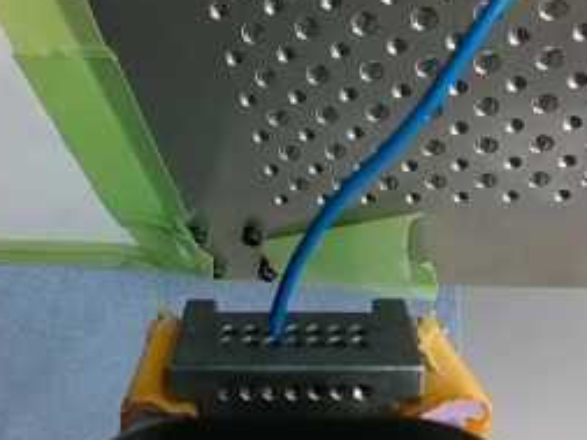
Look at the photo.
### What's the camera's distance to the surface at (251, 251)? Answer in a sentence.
The depth is 14.2 inches.

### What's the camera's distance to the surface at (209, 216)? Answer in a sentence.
The depth is 13.7 inches.

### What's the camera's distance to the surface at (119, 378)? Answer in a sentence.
The depth is 19.4 inches.

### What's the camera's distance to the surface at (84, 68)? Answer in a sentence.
The depth is 11.2 inches.

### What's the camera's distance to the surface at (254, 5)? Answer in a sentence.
The depth is 9.7 inches.

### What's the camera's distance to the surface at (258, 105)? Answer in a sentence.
The depth is 11.1 inches.

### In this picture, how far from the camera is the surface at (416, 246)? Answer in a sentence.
It's roughly 13.5 inches from the lens.

